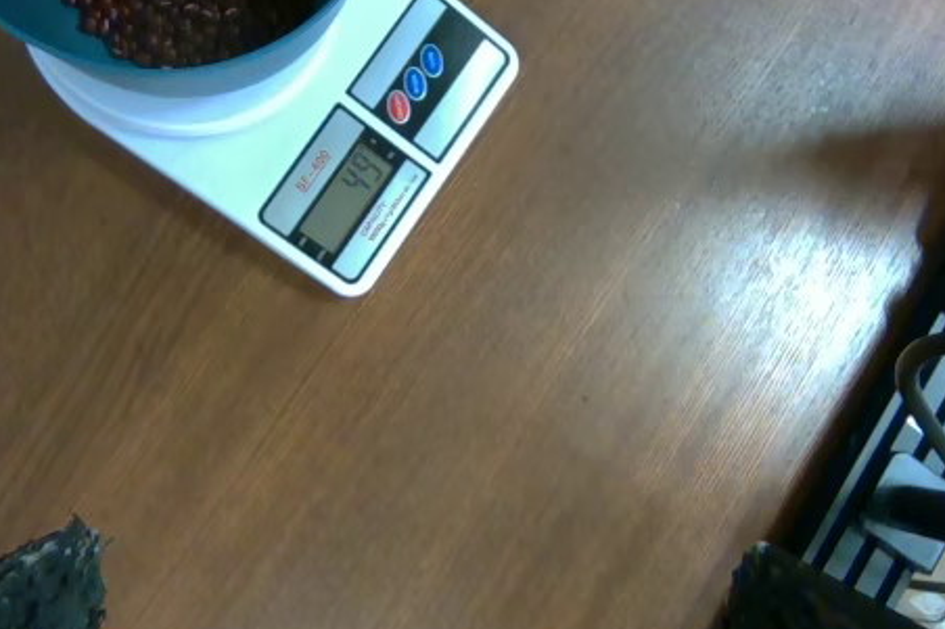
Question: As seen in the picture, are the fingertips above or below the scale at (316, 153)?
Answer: below

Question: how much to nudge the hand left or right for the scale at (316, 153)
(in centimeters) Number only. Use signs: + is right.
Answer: -5.2

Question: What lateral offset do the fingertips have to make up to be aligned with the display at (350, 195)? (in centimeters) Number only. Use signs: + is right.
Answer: -3.7

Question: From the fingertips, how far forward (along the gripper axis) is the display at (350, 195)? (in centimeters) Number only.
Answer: 24.8

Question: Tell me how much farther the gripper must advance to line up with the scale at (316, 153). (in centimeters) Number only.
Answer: 25.3

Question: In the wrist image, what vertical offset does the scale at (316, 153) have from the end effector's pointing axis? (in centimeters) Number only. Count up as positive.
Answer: 0.9

